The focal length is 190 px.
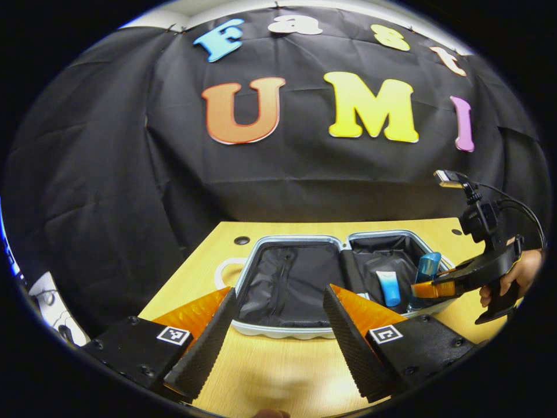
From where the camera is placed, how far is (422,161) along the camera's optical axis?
0.520m

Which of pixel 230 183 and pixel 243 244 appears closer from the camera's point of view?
pixel 243 244

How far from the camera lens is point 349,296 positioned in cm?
11.2

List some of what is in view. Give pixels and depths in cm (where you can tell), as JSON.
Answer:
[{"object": "small blue-capped tube", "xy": [389, 287], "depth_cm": 30.4}, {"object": "pale wooden tabletop", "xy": [274, 371]}, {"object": "suitcase", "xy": [290, 285], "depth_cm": 33.0}]

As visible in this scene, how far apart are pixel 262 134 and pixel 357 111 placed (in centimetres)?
33.6

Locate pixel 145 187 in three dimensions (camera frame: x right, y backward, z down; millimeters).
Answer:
(-495, -553, -91)

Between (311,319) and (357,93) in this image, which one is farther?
(357,93)

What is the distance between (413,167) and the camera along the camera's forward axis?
537 mm

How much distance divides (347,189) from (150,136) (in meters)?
0.789

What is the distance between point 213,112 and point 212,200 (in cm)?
38.1

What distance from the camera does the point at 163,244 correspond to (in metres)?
0.627

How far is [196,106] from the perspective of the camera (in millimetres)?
548

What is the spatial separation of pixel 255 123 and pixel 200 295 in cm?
59.4

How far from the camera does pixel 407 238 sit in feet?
1.428

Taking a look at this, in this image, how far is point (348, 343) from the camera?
6.9cm

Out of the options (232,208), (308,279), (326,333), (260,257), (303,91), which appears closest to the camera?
(326,333)

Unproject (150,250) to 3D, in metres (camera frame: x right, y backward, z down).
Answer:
(-0.506, -0.581, 0.183)

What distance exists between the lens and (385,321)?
0.236 feet
